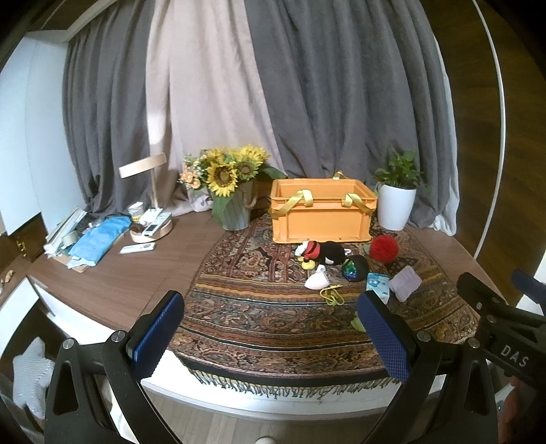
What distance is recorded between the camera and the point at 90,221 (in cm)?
82.2

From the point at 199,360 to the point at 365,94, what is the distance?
93.8 centimetres

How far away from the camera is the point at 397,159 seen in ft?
1.844

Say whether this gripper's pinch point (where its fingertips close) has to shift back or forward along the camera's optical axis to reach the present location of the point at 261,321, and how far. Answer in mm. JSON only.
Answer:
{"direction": "forward", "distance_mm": 245}

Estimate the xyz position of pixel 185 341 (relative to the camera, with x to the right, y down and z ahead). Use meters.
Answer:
(-0.160, 0.205, 0.333)

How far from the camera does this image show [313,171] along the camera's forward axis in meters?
0.747

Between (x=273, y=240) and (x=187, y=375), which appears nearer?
(x=187, y=375)

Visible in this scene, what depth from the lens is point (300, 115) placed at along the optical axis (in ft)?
2.053

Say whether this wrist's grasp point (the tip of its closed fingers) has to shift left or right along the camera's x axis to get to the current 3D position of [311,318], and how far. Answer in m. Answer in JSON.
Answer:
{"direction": "right", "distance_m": 0.078}

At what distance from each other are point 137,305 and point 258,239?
393 millimetres

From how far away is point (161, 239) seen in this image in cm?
68.1

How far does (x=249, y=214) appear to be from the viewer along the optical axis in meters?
0.705

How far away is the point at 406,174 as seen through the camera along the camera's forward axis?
535mm

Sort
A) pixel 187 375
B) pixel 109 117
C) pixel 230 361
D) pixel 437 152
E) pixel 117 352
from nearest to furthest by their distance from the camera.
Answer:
pixel 117 352 → pixel 230 361 → pixel 187 375 → pixel 437 152 → pixel 109 117

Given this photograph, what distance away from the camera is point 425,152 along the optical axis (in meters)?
0.534

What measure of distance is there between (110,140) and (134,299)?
75.0cm

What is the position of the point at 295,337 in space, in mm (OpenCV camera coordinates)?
(43, 187, 337)

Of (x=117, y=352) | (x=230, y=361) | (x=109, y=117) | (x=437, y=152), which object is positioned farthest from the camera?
(x=109, y=117)

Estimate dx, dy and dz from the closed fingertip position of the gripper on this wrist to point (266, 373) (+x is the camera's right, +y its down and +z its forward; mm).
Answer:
(-8, 202, 164)

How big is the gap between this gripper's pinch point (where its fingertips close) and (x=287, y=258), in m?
0.422

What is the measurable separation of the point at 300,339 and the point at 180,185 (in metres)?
0.825

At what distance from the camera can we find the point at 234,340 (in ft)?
1.112

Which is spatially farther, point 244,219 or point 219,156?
point 244,219

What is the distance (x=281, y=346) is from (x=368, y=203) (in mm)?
420

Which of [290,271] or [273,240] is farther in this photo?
[273,240]

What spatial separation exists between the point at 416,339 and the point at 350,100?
2.348ft

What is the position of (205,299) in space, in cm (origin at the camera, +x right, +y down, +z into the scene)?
(-14.4, 14.8, 42.9)
